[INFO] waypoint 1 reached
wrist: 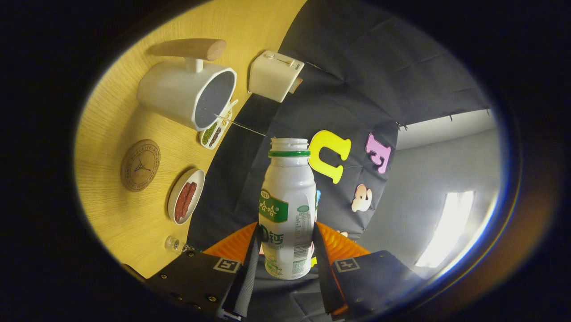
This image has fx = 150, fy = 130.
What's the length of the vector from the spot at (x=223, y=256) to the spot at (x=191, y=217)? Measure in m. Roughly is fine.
Approximately 0.84 meters.

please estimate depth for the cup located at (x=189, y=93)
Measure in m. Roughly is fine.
Depth: 0.08 meters.

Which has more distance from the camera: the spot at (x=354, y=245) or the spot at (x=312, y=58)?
That would be the spot at (x=312, y=58).

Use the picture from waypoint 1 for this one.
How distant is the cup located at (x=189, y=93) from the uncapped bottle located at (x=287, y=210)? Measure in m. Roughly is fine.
Roughly 0.13 meters in a straight line.

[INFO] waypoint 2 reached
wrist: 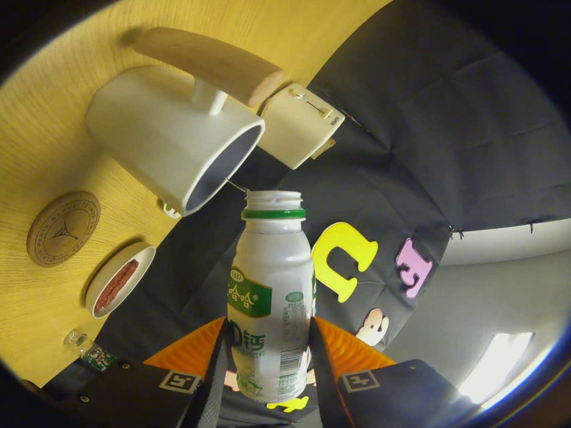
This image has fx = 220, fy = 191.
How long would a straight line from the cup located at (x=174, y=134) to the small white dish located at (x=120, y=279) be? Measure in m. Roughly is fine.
They're about 0.36 meters apart.

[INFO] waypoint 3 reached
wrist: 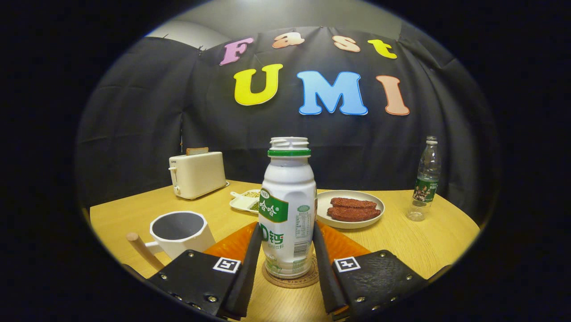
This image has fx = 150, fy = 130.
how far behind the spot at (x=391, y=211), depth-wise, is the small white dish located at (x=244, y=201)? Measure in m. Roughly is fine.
Roughly 0.11 meters farther from the camera.

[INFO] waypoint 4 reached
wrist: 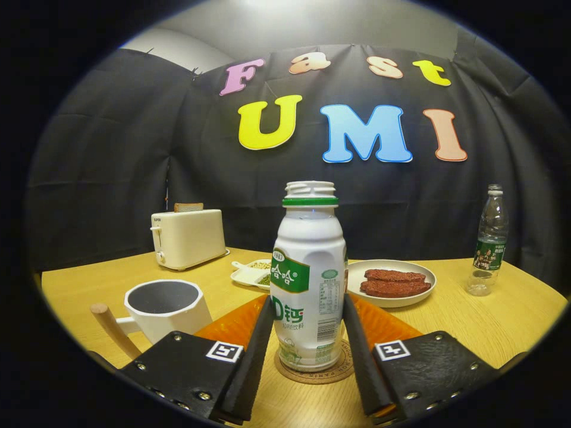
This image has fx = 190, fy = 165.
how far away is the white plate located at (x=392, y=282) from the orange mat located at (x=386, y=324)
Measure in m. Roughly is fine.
Looks like 0.22 meters.

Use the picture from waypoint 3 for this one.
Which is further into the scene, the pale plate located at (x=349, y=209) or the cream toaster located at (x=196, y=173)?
The cream toaster is further away.

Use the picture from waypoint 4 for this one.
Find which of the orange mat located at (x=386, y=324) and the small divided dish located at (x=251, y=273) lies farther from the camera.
The small divided dish is the more distant one.

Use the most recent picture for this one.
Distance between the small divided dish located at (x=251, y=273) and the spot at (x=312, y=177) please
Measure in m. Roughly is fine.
They're about 0.51 meters apart.

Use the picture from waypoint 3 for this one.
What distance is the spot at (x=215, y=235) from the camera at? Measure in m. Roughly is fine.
The depth is 0.25 meters.

